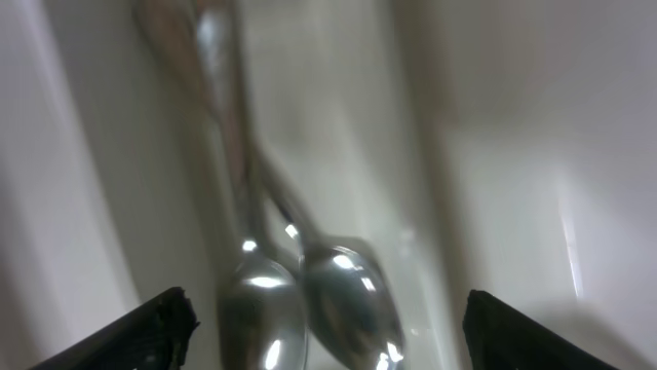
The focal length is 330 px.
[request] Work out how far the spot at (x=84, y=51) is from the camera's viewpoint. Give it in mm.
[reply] ~143 millimetres
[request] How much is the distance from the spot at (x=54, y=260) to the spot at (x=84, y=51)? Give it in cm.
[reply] ~9.6 centimetres
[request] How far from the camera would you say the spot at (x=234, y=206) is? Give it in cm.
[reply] ~15.8 centimetres
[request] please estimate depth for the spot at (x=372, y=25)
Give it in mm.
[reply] ~154 millimetres
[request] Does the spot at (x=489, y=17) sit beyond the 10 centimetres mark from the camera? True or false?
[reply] True
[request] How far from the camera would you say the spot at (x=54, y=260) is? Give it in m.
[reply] ~0.153 metres
